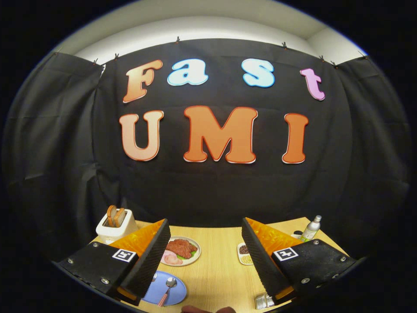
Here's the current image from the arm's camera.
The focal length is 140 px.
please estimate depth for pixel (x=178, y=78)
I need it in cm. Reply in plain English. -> Pixel (x=178, y=78) has a depth from the camera of 64.4 cm.
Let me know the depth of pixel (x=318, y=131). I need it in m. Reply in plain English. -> In this image, the depth of pixel (x=318, y=131) is roughly 0.605 m.
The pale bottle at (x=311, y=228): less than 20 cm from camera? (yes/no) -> No.
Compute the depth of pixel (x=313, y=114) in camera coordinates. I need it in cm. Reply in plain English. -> The z-distance from the camera to pixel (x=313, y=114) is 59.3 cm.
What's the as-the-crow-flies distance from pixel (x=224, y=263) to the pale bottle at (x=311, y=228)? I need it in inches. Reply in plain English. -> The real-world distance between pixel (x=224, y=263) and the pale bottle at (x=311, y=228) is approximately 14.1 in.
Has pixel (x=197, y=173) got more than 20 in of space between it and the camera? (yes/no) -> Yes.
